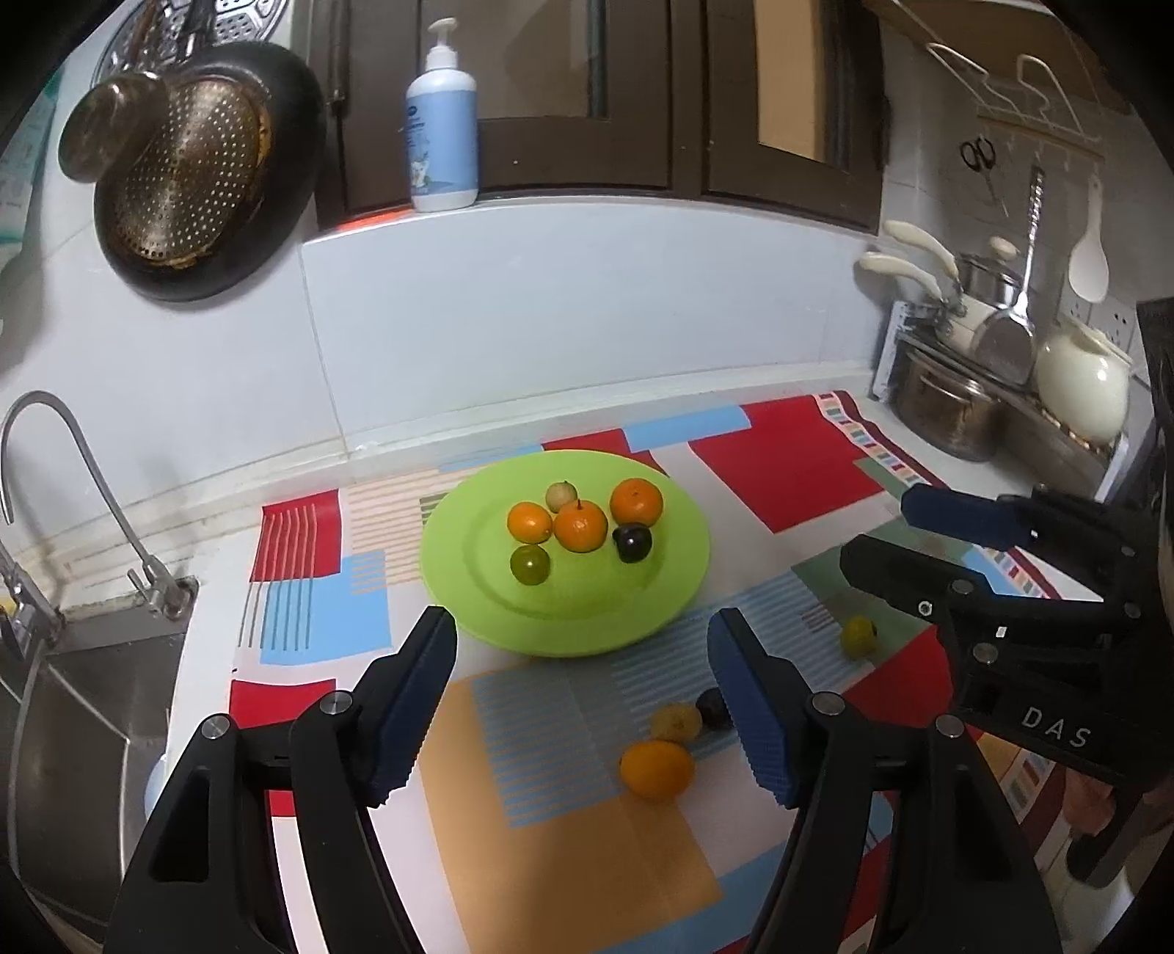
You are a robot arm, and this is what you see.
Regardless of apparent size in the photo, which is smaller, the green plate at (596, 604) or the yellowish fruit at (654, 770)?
The yellowish fruit

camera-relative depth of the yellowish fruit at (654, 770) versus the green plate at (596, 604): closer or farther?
Closer

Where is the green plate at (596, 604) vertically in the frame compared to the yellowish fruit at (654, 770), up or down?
Up

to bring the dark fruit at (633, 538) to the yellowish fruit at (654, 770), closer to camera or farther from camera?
Closer

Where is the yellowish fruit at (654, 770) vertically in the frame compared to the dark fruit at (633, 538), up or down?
Down

